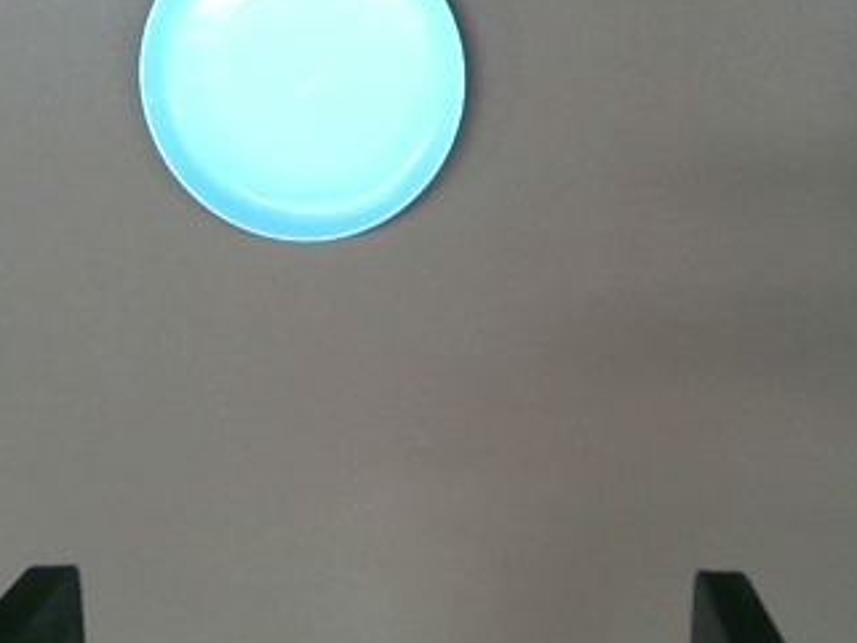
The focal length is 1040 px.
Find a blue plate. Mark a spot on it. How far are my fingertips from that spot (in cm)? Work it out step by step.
Where the fingertips would meet: at (386, 629), depth ≈ 16.4 cm
Blue plate: at (303, 73), depth ≈ 59.0 cm
Ahead = object depth - fingertip depth = 59.0 - 16.4 = 42.6 cm
Right of the fingertips ≈ -7.4 cm
Down from the fingertips ≈ -15.6 cm
Straight-line distance = sqrt(ahead^2 + right^2 + down^2) = sqrt(42.6^2 + (-7.4)^2 + (-15.6)^2) = 46.0 cm
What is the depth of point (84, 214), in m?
0.622
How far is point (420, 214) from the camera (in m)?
0.610
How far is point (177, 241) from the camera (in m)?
0.622
